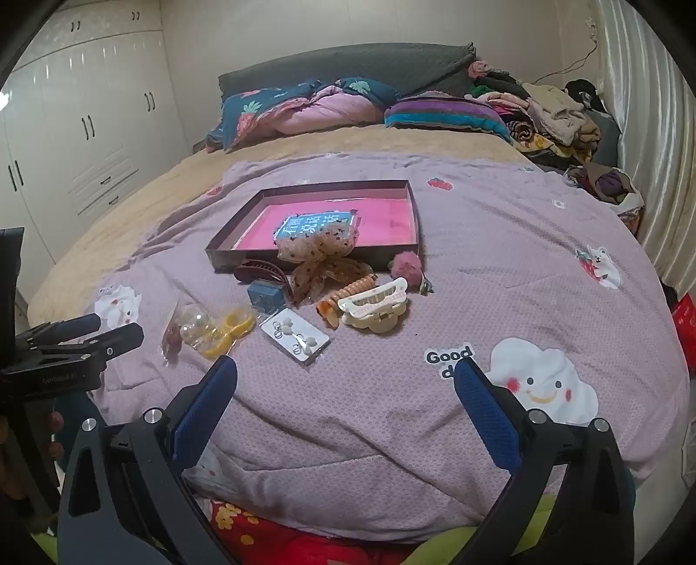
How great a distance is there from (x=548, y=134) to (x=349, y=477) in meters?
1.916

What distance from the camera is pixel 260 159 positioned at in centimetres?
94.7

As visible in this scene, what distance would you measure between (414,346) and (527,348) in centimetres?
12.5

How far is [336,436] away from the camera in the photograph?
19.9 cm

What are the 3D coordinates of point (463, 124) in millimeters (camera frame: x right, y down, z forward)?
(553, -758, 998)

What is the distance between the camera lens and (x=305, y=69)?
161.6cm

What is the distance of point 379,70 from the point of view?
5.044 feet

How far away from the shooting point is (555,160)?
1154 millimetres

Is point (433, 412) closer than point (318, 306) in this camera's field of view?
Yes

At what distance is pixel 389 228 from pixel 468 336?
0.753ft

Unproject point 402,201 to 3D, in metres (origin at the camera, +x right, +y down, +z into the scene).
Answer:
(0.109, -0.163, 0.493)

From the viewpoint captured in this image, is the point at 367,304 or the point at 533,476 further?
the point at 367,304

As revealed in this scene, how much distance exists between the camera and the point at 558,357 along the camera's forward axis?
0.211 metres

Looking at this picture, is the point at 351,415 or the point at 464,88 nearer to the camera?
the point at 351,415

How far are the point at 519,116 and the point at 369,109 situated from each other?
3.084 ft

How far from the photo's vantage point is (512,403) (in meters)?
0.071

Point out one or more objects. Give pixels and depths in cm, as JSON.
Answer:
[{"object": "dotted bow", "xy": [322, 257], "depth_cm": 30.8}, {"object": "earring card", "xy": [296, 339], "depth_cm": 27.3}, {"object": "pink pompom", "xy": [407, 265], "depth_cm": 30.4}, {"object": "small blue box", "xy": [266, 296], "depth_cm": 29.9}, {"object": "shallow dark box", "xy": [226, 257], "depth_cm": 36.7}]

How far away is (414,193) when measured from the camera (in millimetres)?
511
